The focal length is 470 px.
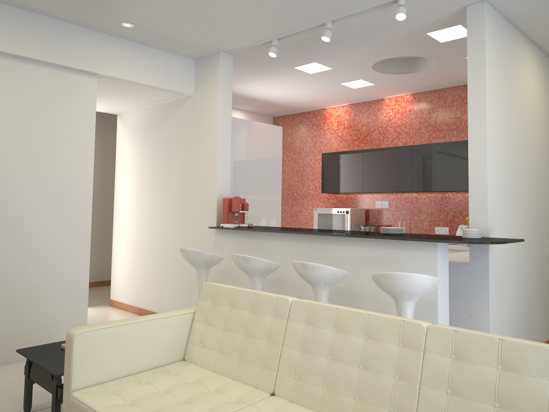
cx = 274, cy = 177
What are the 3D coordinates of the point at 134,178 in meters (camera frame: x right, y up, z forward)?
(-1.92, -0.01, 6.52)

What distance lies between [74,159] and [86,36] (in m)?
1.23

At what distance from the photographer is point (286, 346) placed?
8.23 ft

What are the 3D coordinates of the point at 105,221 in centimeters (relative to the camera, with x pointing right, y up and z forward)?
(-304, -79, 853)

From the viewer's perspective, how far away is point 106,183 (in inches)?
338

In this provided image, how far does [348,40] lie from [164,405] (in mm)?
3922

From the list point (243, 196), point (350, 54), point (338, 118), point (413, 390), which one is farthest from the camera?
point (338, 118)

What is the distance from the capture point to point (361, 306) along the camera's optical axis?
3.92m

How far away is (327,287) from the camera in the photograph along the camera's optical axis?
3.70 meters

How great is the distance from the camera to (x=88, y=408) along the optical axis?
2.31 m

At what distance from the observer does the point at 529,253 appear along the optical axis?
4.62 m

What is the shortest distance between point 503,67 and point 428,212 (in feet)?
9.78

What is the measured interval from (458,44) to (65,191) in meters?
4.31

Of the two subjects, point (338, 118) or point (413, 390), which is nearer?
point (413, 390)

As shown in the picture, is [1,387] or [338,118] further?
[338,118]

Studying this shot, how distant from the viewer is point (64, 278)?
4590 millimetres

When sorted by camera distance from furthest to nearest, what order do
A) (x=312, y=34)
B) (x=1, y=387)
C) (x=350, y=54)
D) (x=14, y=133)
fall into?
(x=350, y=54)
(x=312, y=34)
(x=14, y=133)
(x=1, y=387)

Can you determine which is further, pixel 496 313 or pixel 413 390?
pixel 496 313

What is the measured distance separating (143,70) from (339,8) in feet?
7.43

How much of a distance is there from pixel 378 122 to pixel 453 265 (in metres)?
3.82

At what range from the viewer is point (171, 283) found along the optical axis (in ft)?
19.0

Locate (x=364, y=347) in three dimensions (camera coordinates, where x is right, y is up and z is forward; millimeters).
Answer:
(419, -790, 2213)

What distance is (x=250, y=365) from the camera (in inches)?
103
